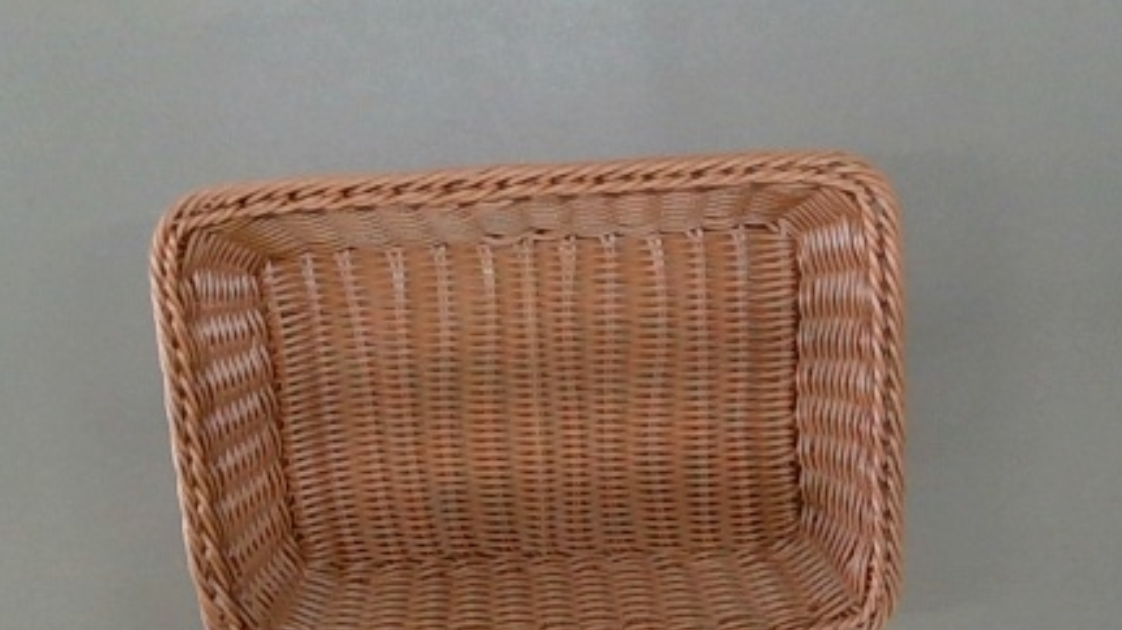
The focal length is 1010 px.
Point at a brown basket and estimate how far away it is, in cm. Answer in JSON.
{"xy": [506, 415], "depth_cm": 52.8}
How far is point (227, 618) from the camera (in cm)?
49.3
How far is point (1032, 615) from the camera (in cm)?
54.2
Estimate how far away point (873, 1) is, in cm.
49.0
